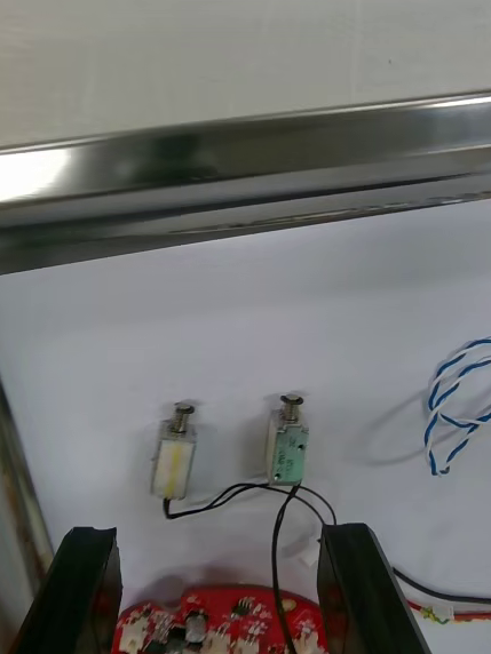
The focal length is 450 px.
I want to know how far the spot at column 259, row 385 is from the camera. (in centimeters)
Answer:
13.9 cm.
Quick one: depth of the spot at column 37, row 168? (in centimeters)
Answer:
I'd say 8.8 cm.
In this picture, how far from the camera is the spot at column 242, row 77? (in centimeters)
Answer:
Roughly 11.8 cm from the viewpoint.
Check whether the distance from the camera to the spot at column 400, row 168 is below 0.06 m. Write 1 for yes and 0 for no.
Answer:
0
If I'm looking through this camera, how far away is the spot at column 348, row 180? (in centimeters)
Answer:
I'd estimate 10.7 cm.
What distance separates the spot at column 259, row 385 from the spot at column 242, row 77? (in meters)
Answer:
It comes to 0.087 m.
